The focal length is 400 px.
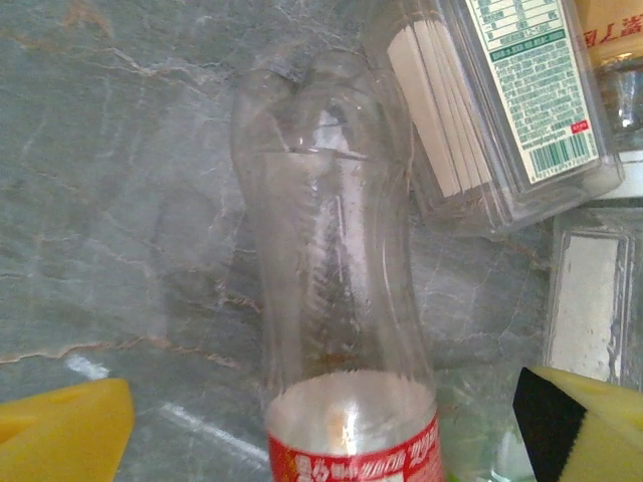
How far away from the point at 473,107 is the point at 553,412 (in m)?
0.091

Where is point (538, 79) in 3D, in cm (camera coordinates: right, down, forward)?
(6.8, -5.0, 12.1)

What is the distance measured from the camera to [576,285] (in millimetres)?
185

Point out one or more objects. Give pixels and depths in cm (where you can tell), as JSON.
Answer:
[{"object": "clear red-labelled bottle", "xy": [337, 302]}, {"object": "square-sided bottle", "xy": [502, 111], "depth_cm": 12.2}]

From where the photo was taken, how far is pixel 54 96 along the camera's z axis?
0.155 m

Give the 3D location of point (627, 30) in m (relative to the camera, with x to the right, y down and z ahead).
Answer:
(0.103, -0.070, 0.130)

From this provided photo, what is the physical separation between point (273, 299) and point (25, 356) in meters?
0.103

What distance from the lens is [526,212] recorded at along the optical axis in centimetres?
12.6

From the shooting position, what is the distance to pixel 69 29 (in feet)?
0.507

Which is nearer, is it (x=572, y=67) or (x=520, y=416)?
(x=520, y=416)

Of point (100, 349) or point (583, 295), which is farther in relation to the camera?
point (583, 295)

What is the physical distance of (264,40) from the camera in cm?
16.5

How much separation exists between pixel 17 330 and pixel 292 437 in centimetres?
12.0

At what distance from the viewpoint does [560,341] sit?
18.9 cm

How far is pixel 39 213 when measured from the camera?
0.156 metres

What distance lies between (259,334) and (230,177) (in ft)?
0.224

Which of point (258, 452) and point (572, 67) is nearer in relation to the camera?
point (572, 67)

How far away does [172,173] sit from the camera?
16.2cm
